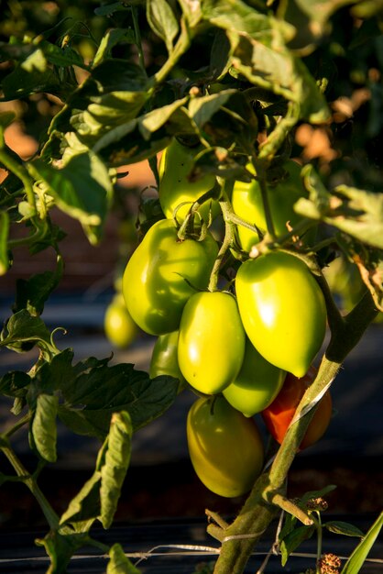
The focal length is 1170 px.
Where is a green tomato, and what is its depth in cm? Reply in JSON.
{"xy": [281, 310], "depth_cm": 65.7}
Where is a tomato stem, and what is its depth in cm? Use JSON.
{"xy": [225, 240], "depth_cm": 70.7}
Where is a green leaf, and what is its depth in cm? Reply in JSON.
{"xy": [114, 398], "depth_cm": 69.8}
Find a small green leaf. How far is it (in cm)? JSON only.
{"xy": [114, 465], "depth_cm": 61.7}
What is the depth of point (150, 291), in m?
0.707
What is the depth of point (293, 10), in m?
0.566
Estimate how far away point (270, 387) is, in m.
0.730
